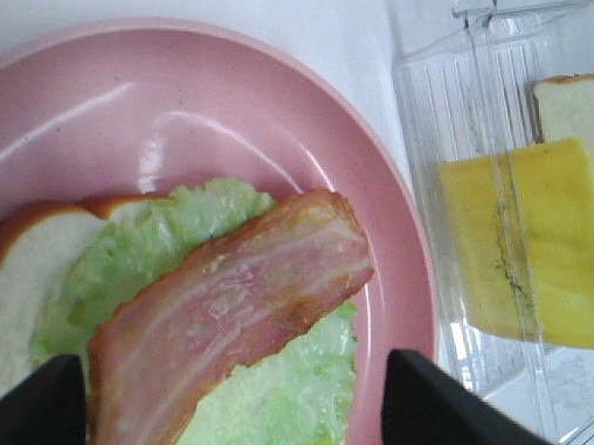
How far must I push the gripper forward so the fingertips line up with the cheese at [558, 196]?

Approx. 10 centimetres.

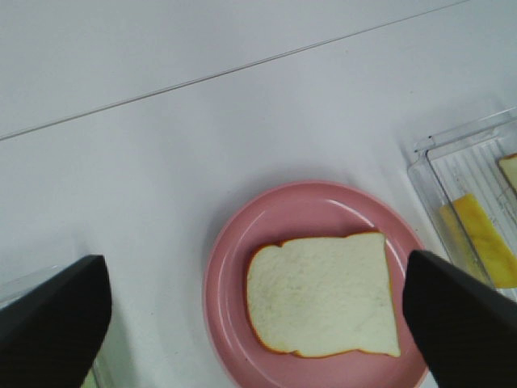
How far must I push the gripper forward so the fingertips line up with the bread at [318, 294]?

Approx. 19 centimetres.

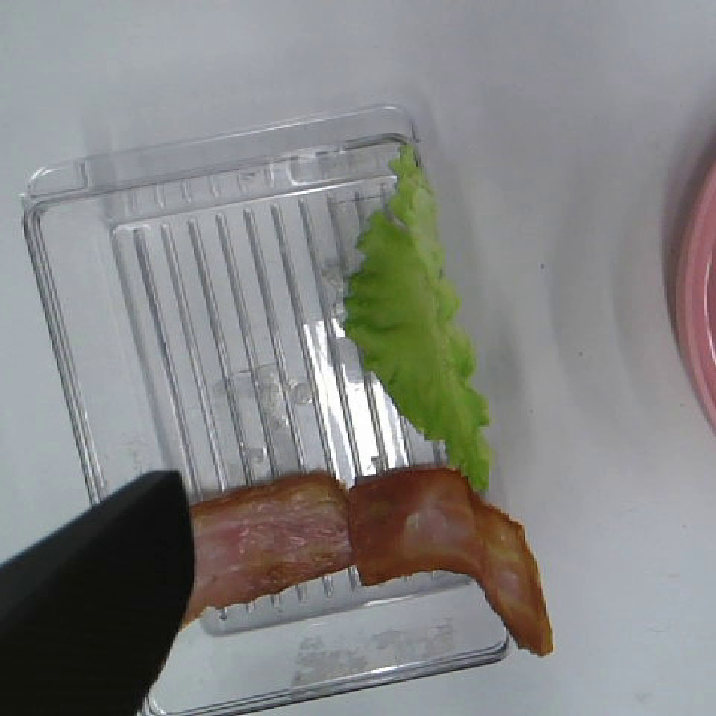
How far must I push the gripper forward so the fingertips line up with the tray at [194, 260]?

Approx. 19 centimetres.

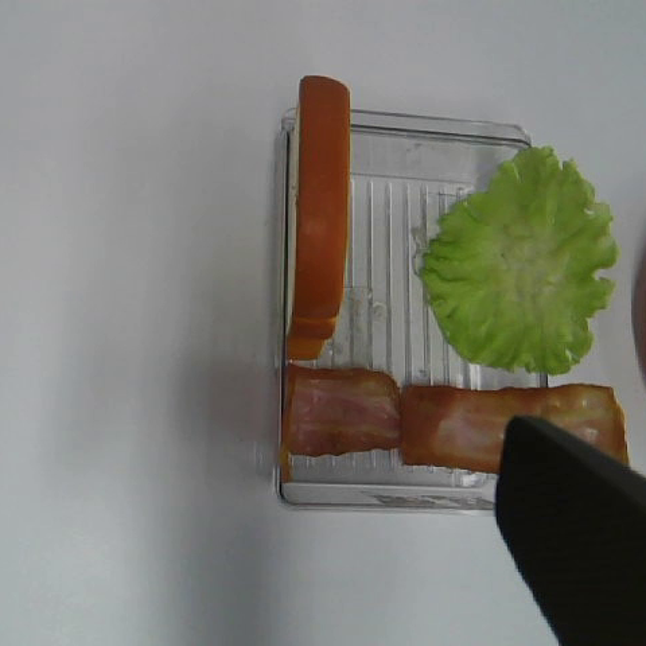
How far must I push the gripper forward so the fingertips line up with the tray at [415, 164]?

Approx. 28 centimetres.

